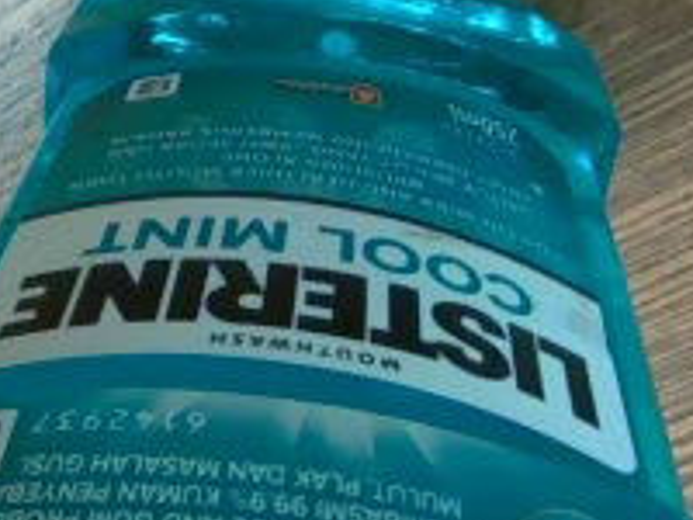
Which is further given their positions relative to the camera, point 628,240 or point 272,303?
point 628,240

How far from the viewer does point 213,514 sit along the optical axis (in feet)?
0.22

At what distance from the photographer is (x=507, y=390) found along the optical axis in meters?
0.09

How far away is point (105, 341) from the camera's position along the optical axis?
88 mm

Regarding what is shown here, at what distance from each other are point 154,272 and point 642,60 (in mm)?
106

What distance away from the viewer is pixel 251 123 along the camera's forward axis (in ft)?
0.36

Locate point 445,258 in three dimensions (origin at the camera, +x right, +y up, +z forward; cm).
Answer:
(0.8, 0.0, 9.9)

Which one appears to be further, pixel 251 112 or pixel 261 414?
pixel 251 112

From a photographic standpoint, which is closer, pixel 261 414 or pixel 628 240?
pixel 261 414

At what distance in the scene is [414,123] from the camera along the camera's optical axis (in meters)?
0.12

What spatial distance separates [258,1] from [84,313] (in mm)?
55

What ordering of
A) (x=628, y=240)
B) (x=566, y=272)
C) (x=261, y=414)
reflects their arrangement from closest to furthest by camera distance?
(x=261, y=414), (x=566, y=272), (x=628, y=240)

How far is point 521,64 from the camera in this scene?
13.2cm

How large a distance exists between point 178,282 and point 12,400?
0.064ft

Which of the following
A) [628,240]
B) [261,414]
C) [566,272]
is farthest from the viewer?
[628,240]

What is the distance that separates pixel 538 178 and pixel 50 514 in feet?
0.22

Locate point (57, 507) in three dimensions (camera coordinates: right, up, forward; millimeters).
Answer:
(-18, -15, 68)

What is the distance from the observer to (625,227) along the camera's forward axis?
0.19 metres

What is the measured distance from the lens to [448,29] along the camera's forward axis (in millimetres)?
132

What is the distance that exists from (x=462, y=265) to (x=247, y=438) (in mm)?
33

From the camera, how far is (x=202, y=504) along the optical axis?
6.8 centimetres

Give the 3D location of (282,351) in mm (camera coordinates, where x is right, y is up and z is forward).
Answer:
(-5, -7, 86)
